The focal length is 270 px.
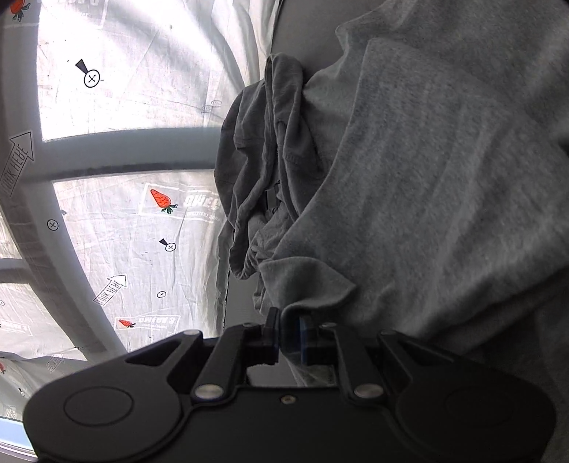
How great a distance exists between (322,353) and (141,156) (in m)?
0.43

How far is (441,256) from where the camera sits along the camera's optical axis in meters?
0.09

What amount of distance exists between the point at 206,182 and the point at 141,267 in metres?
0.28

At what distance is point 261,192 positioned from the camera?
33.4 cm

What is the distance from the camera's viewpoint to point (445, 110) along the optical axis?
0.306ft

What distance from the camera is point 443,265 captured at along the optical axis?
8.7cm

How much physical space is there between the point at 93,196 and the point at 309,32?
430 mm

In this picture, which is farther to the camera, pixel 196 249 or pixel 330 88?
pixel 196 249

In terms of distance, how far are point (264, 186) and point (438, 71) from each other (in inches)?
9.93

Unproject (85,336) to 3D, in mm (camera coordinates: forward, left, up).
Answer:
(657, 647, -326)

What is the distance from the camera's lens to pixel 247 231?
36.7cm

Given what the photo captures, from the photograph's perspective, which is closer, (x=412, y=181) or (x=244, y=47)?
(x=412, y=181)

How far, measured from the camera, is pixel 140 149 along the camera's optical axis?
0.39 m

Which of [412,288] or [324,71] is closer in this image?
[412,288]

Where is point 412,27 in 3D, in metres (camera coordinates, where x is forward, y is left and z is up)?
(0.104, -0.067, 0.110)

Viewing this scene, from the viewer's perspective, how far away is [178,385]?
0.06m

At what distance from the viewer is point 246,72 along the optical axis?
1.129 feet

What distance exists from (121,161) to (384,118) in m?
0.42

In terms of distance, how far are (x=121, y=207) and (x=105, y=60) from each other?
0.27 metres

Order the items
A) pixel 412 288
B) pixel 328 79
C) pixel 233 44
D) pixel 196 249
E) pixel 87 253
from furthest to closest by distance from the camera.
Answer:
pixel 196 249 > pixel 87 253 > pixel 233 44 > pixel 328 79 > pixel 412 288

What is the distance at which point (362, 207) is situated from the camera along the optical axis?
131mm

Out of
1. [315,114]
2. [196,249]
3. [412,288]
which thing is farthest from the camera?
[196,249]

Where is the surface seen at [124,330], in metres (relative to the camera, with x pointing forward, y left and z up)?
(0.714, 0.509, -0.304)
